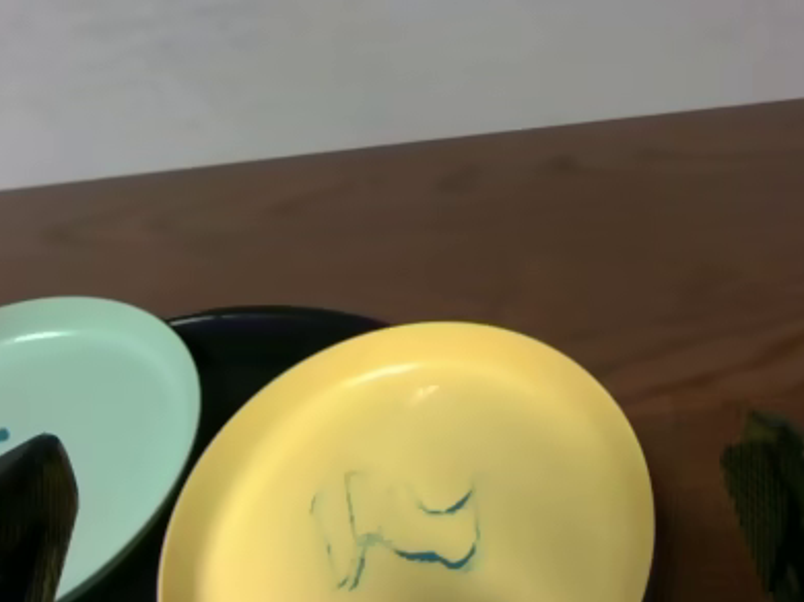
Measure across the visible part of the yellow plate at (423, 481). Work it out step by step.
Real size ≈ 17.8 cm
Opposite edges: (198, 465), (644, 465)
Apparent size = 644 - 198 = 446 px
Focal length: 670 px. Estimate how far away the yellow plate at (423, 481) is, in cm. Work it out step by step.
Depth = focal length × real size / apparent size = 670 × 17.8 / 446 = 26.7 cm
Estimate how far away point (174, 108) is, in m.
0.603
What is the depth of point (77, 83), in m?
0.594
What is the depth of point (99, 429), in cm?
32.3
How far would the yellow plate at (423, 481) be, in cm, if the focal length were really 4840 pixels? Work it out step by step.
Depth = focal length × real size / apparent size = 4840 × 17.8 / 446 = 193.2 cm
